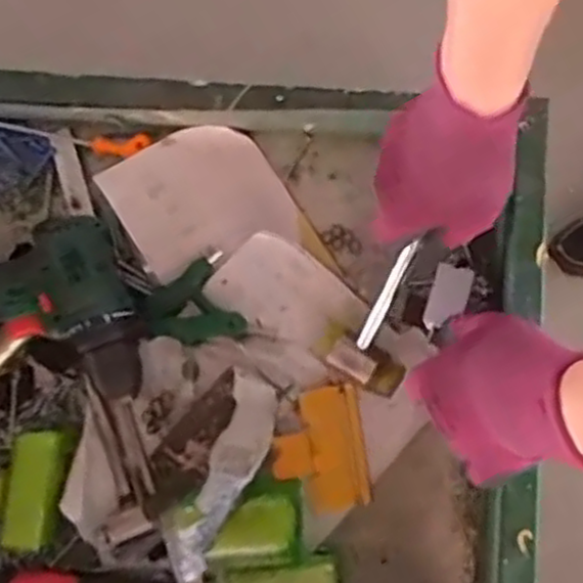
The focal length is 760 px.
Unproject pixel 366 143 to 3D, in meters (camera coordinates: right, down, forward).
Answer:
(0.066, -0.131, 0.658)

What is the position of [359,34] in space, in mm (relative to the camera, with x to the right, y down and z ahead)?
(126, -483, 1379)

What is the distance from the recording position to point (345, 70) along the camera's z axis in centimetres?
140.7

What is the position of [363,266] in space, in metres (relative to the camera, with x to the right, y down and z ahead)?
(0.064, -0.023, 0.660)

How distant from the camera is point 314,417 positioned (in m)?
0.646

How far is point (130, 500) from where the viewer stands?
0.664m

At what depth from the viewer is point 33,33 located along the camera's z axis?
126.3 centimetres

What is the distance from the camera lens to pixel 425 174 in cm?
47.5

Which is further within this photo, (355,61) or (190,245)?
(355,61)

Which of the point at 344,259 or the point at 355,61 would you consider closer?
the point at 344,259

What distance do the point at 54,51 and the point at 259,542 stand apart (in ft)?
3.182

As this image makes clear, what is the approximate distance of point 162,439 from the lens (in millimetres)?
655

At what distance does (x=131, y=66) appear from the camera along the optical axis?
52.84 inches

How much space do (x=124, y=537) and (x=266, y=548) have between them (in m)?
0.122

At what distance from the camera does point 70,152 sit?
0.703 m

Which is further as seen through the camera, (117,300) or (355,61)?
(355,61)

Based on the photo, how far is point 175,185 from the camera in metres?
0.673

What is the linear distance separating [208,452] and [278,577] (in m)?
0.110

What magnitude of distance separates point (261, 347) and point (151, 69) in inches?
33.23

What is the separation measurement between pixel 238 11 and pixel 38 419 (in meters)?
0.884

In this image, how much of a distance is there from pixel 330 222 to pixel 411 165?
19.8 cm
